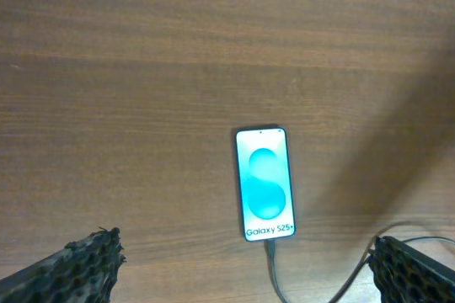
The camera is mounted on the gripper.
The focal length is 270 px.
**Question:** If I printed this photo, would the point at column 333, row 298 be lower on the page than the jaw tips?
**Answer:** Yes.

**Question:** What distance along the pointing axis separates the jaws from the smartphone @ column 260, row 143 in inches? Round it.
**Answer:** Estimated 11 inches.

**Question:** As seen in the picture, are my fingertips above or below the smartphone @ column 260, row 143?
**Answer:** The fingertips appear below the smartphone @ column 260, row 143 in the picture.

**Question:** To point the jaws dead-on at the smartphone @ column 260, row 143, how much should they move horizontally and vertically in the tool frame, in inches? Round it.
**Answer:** Go 1 inch to the right and 4 inches down.

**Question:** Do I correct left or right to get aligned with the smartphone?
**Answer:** It's right for the smartphone.

